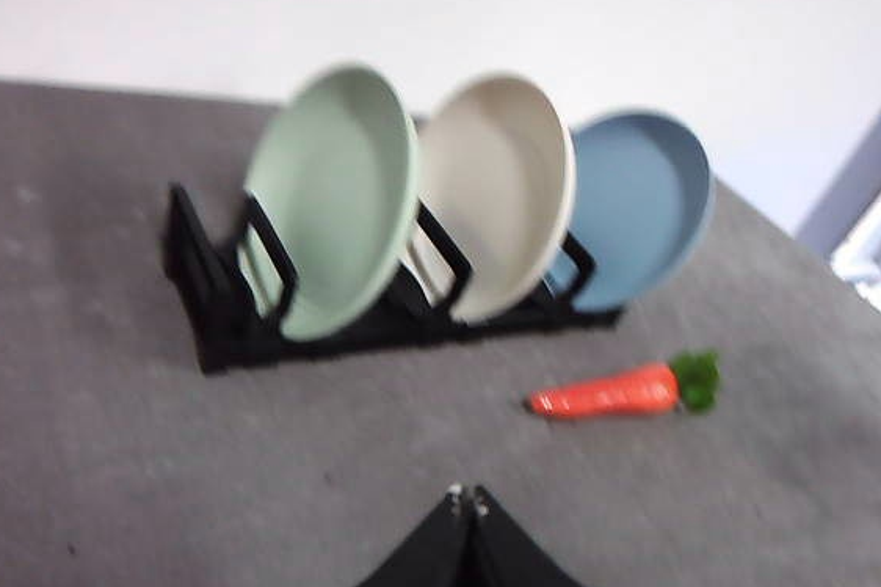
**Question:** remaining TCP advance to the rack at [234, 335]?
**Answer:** roughly 358 millimetres

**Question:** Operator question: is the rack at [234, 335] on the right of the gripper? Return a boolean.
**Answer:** false

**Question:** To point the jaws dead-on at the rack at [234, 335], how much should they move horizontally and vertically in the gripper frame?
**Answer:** left: 163 millimetres and down: 82 millimetres

